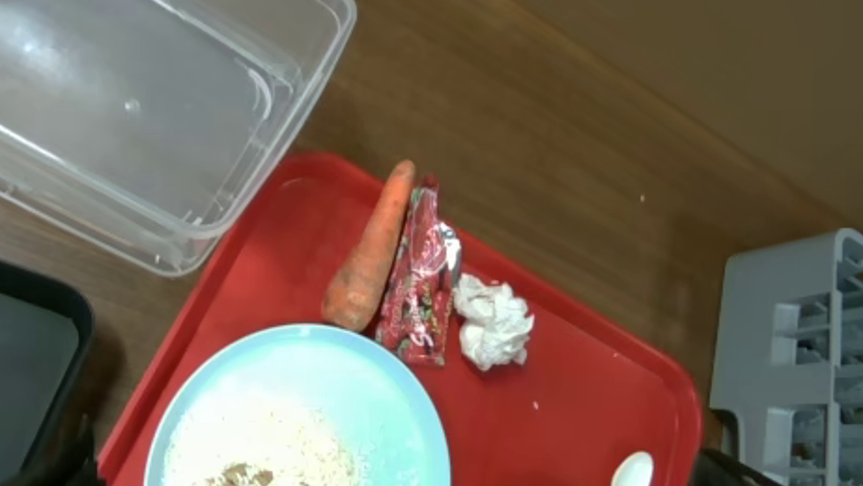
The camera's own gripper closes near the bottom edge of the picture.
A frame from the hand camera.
The lateral shift required before the jaws line up with the plate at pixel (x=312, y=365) is five centimetres left.
The white spoon lies ahead of the gripper tips, along the gripper axis, by twenty-seven centimetres.
Projected onto the approach axis, the distance from the fingertips to the plate comes to twenty-five centimetres.
